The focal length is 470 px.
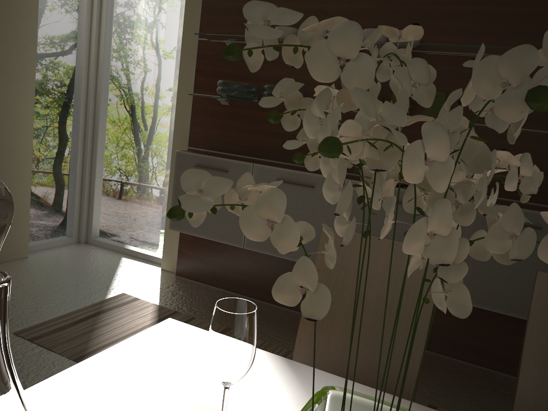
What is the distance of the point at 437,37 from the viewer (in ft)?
9.30

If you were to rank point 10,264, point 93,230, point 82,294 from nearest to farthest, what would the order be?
point 82,294
point 10,264
point 93,230

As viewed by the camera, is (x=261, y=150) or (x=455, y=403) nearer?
(x=455, y=403)

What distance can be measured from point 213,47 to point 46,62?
4.58ft

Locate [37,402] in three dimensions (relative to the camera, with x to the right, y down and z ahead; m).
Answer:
(-0.40, 0.33, 0.79)

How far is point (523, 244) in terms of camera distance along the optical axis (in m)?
0.31

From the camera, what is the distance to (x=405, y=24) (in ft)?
9.53

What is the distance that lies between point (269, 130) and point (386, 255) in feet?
7.04

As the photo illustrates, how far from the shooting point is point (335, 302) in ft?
4.54

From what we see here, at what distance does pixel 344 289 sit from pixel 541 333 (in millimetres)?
509

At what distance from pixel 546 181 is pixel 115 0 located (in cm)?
356

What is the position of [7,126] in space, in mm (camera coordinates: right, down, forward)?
(-1941, -575, 3459)

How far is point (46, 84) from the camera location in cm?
382

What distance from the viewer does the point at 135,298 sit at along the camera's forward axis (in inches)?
129

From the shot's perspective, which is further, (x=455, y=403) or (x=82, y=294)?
(x=82, y=294)

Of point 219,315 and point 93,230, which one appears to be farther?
point 93,230

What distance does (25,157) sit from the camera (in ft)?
11.9

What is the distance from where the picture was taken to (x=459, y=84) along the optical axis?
2.81 metres

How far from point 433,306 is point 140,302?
2.38 meters

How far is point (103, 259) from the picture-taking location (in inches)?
158

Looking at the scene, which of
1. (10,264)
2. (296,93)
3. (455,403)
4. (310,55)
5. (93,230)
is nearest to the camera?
(310,55)

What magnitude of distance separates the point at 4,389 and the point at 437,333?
2.95m

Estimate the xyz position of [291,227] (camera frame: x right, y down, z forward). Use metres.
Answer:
(0.01, 0.02, 0.34)
